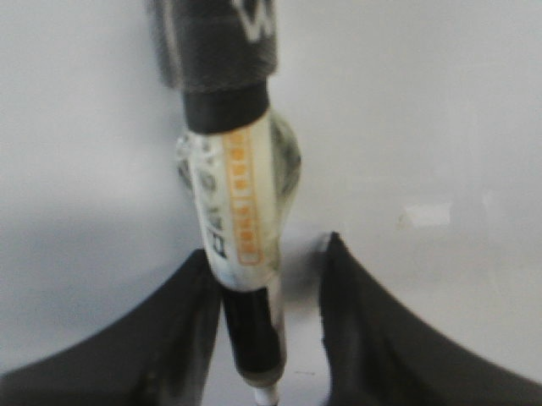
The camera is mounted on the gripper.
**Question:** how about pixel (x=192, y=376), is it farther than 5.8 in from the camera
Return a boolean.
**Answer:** false

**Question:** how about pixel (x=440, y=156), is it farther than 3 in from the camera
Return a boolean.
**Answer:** true

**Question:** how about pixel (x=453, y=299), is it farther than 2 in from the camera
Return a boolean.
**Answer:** true

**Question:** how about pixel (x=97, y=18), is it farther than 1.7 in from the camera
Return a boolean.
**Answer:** true

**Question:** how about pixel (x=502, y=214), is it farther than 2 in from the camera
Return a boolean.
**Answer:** true

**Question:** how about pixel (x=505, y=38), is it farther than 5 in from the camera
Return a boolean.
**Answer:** false

